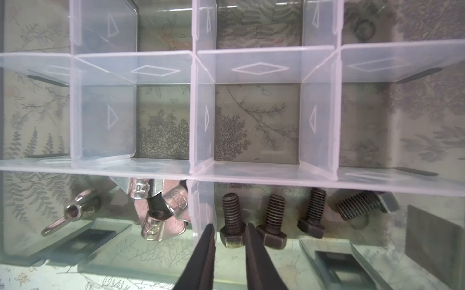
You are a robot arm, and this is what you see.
**Please find the distance between the black screw and the gripper's fingertips.
A: 0.02 m
B: 0.03 m**
B

